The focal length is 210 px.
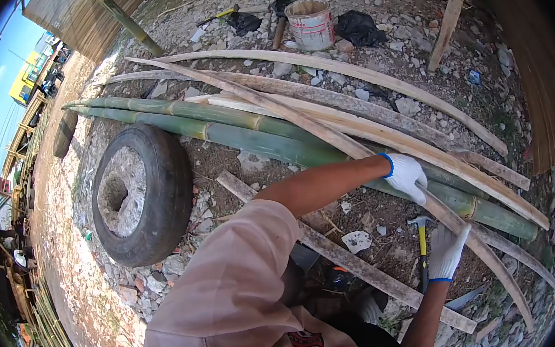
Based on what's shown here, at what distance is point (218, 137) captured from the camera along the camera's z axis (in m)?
0.649

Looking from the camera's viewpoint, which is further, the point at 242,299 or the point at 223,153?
the point at 223,153

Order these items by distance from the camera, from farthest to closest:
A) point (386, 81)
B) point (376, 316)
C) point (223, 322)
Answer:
1. point (386, 81)
2. point (376, 316)
3. point (223, 322)

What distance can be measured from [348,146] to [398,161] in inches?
5.17

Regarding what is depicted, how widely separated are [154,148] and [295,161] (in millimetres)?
470

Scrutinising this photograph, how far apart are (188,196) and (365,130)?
24.53 inches

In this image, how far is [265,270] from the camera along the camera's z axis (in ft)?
0.577

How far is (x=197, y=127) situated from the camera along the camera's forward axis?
26.79 inches

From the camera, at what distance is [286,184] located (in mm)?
309

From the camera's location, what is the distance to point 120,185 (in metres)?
0.741

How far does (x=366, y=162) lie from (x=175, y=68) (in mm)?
879

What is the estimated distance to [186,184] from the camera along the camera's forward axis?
677mm

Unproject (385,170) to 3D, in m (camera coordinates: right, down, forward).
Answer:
(0.211, -0.007, 0.362)

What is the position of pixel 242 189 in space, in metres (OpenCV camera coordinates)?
(-0.113, 0.050, 0.653)

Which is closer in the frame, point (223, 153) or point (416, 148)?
point (416, 148)

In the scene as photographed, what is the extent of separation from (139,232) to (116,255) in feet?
0.640

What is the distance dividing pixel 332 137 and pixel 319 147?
3.20 inches

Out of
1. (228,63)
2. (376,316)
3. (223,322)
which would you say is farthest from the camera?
(228,63)

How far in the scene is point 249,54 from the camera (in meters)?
0.762

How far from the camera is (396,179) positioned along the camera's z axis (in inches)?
14.86

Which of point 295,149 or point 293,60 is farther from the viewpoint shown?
point 293,60

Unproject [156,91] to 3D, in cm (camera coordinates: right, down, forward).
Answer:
(-66.2, -45.2, 91.4)

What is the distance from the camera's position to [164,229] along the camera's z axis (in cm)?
58.2
